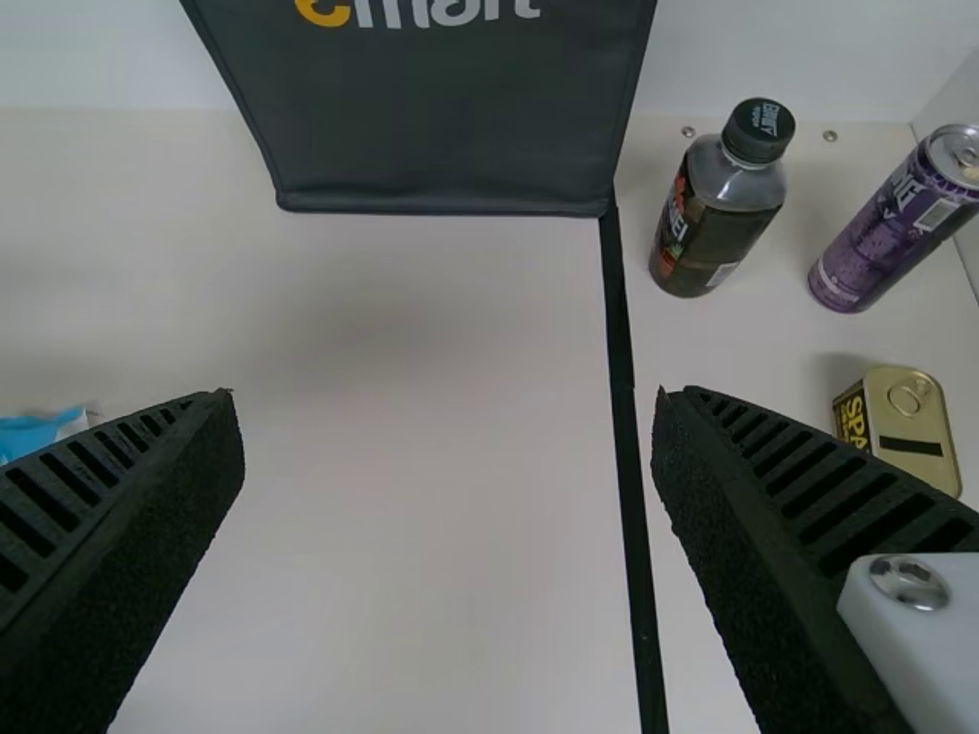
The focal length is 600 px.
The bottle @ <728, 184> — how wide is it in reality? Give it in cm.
7.2 centimetres
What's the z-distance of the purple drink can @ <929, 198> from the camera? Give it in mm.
383 millimetres
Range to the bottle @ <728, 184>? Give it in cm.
39.3 centimetres
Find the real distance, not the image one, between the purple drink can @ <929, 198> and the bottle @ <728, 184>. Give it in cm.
12.7 centimetres
